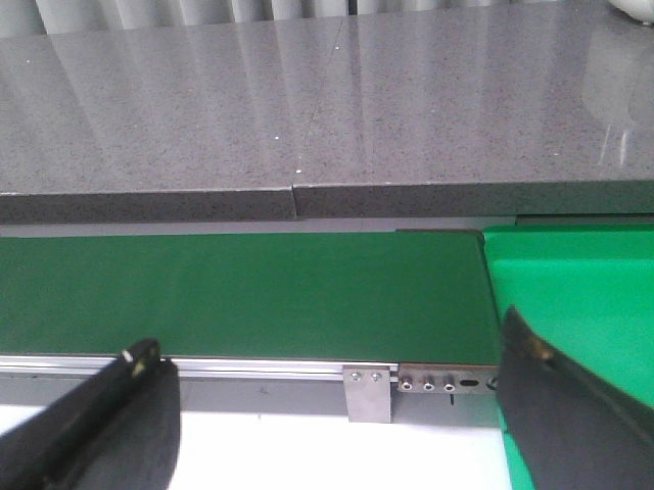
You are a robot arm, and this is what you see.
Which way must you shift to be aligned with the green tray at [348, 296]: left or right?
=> right
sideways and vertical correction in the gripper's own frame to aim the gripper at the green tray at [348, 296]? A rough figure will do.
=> 16 mm to the right and 122 mm down
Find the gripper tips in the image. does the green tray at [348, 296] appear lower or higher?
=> higher
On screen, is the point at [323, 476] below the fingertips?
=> yes
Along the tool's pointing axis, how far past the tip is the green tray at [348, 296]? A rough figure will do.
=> 270 mm
